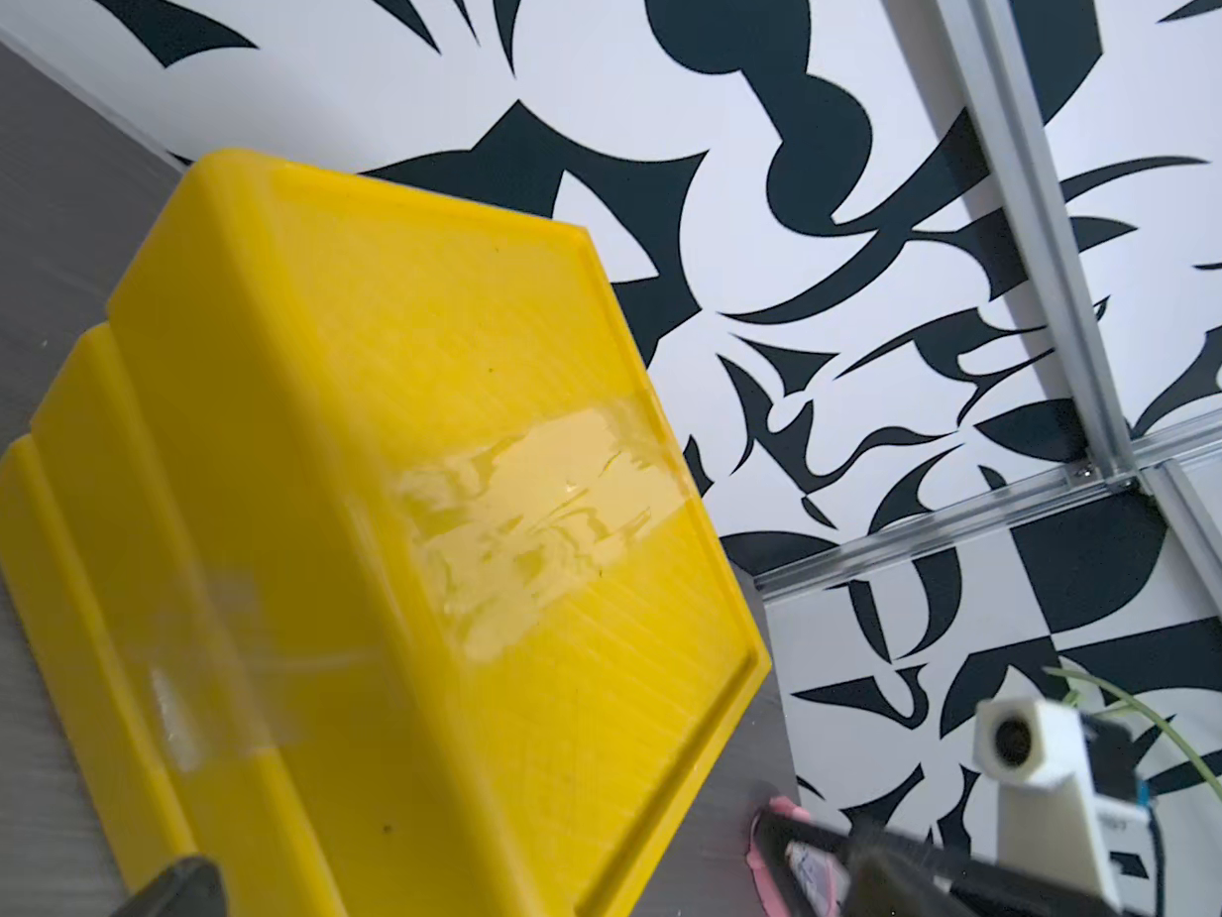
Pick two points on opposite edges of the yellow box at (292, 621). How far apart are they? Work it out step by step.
True size ≈ 26.4 cm
Opposite edges: (61, 718), (680, 459)
Size in pixels = √((680 - 61)² + (718 - 459)²) = 671 px
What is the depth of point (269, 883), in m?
0.20
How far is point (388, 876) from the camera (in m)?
0.17
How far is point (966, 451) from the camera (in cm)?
74.3
